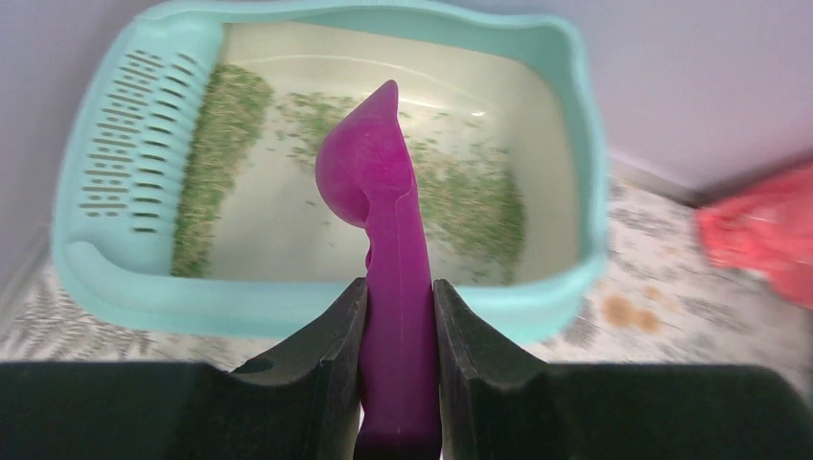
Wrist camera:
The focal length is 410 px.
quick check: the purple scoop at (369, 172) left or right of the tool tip Left for the purple scoop at (369, 172).
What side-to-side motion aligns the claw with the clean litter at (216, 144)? 20.1 cm to the left, roughly.
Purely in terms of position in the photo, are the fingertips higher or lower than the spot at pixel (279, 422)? In the photo, the fingertips appear higher than the spot at pixel (279, 422).
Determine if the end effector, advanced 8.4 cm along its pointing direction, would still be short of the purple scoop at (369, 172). no
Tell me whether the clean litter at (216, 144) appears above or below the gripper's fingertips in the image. The clean litter at (216, 144) appears above the gripper's fingertips in the image.
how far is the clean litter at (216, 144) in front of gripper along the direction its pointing 26.8 cm or so.
